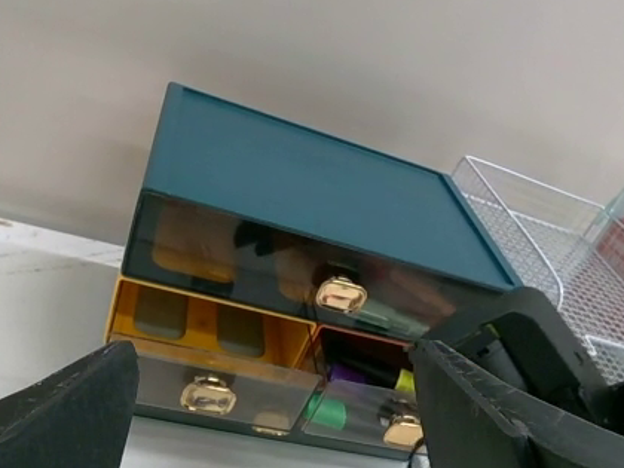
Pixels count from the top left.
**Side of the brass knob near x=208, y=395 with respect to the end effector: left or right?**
left

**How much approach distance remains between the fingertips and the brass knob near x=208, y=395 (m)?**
~0.122 metres

